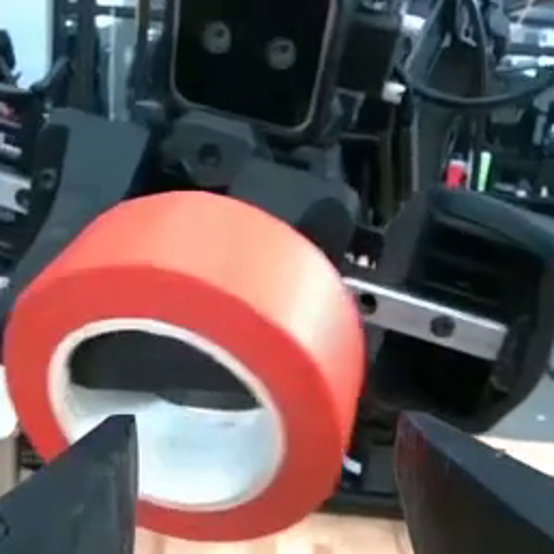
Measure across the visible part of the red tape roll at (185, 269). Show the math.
Real size: about 5.7 cm
Edges: (52, 263), (339, 459)
Size in the image = sqrt((339 - 52)^2 + (459 - 263)^2) = 348 px
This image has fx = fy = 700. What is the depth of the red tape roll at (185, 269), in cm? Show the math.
Distance = focal length * real size / size in the image = 700 * 5.7 / 348 = 11.5 cm
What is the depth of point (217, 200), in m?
0.119
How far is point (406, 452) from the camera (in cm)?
10.5
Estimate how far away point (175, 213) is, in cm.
11.6
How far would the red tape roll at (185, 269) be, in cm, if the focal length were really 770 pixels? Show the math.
Distance = focal length * real size / size in the image = 770 * 5.7 / 348 = 12.6 cm
